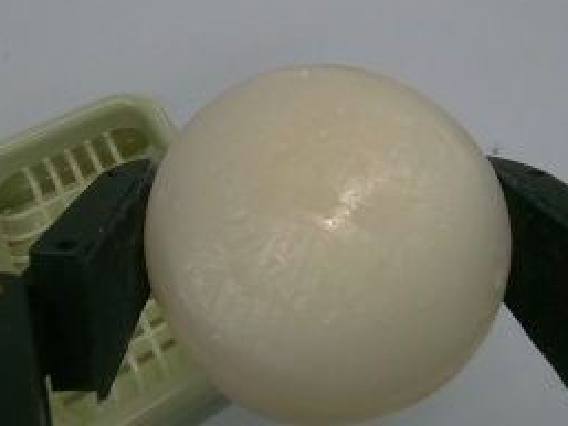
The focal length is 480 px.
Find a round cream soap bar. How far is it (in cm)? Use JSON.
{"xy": [328, 241], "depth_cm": 7.1}
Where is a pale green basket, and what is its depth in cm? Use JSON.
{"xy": [27, 175], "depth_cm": 19.8}
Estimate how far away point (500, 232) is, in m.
0.078
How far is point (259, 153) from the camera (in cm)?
7.9
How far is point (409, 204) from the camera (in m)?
0.074
